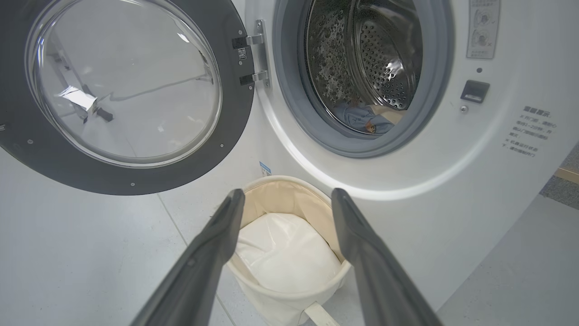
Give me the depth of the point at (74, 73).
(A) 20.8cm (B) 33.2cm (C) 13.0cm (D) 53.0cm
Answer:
(B)
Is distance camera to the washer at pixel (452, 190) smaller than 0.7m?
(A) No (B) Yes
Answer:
(B)
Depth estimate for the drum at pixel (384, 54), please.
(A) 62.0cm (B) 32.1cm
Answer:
(A)
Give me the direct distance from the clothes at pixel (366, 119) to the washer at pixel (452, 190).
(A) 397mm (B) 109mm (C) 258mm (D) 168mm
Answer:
(C)
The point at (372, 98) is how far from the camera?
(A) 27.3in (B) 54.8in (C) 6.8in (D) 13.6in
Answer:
(A)
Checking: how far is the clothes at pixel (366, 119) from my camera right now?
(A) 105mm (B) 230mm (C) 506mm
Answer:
(C)
